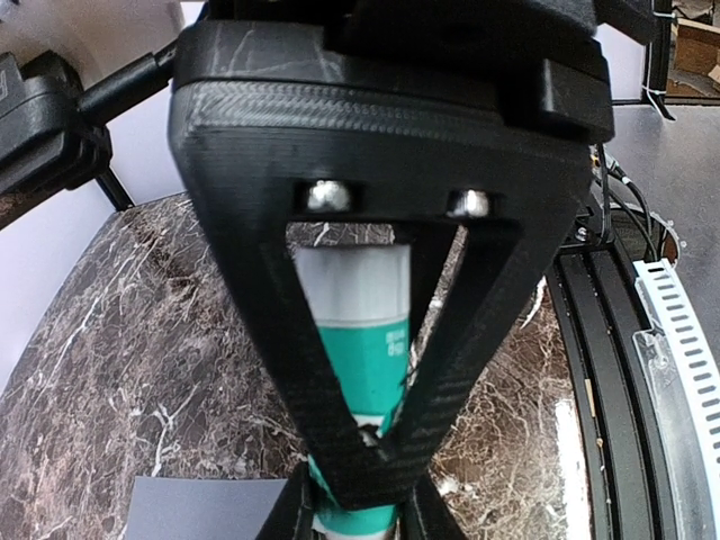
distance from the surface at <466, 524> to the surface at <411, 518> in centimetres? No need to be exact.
17 cm
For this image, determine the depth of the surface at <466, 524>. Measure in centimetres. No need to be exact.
19 cm
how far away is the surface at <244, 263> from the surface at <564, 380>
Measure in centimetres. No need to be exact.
26 cm
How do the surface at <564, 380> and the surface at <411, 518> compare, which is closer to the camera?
the surface at <411, 518>
